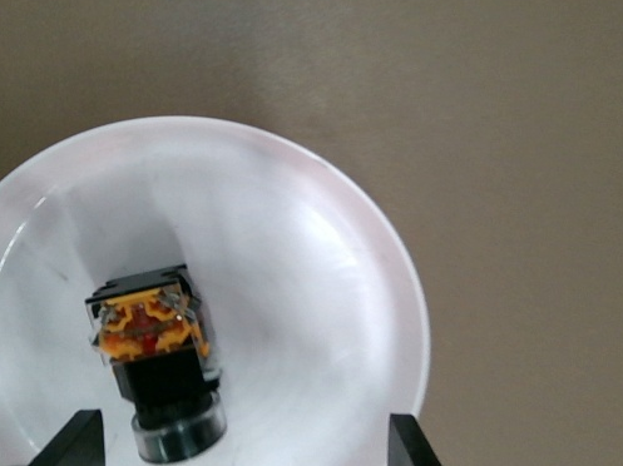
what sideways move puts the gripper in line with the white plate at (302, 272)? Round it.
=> Right by 0.02 m.
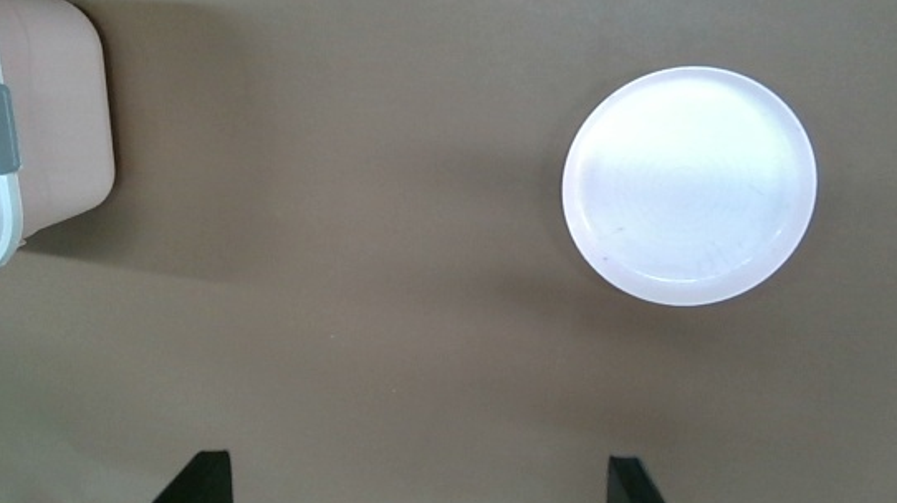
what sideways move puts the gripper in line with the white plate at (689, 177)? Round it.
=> Right by 0.19 m.
